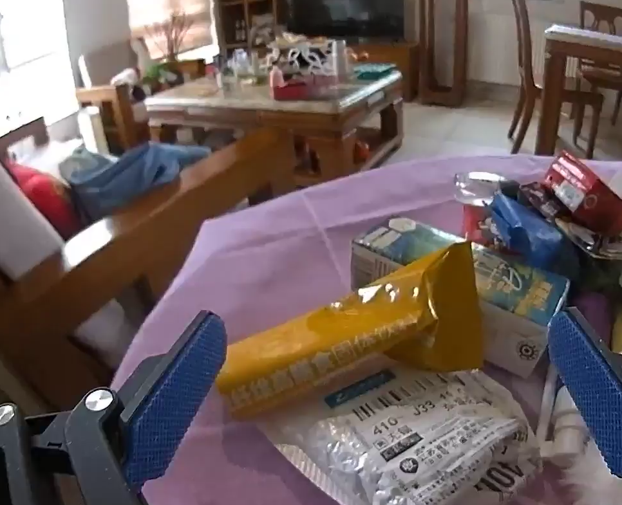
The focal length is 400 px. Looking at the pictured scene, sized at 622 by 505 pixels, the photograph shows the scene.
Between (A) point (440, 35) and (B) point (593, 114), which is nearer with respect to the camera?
(B) point (593, 114)

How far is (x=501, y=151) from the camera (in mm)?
2152

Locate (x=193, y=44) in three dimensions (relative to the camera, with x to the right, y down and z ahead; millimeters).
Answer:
(-1234, -1974, 3402)

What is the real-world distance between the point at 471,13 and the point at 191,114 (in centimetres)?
242.9

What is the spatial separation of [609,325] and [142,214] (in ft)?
2.284

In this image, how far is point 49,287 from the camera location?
20.33 inches

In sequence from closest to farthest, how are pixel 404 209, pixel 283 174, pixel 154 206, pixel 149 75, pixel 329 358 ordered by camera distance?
pixel 329 358
pixel 404 209
pixel 154 206
pixel 283 174
pixel 149 75

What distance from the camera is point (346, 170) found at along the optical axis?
175.8 centimetres

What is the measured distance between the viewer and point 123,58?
9.105 feet

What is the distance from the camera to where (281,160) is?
3.174 feet

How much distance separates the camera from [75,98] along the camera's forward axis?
8.328 feet

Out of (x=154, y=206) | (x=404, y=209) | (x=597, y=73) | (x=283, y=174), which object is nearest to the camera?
(x=404, y=209)

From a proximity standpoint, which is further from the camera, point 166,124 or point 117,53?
point 117,53

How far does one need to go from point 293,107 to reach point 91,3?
2.246 metres

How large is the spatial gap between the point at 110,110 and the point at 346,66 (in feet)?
5.472

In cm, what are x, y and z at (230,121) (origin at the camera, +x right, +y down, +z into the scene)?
(-41.6, -63.1, 186.7)

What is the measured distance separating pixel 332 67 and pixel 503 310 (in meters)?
2.012

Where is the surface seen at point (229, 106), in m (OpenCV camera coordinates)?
(-0.416, -0.696, 1.820)

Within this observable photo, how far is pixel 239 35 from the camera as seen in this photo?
362.7 centimetres

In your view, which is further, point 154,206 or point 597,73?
point 597,73

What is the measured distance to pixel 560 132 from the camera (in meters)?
2.204

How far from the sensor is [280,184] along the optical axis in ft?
3.217

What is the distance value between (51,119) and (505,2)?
12.199 ft
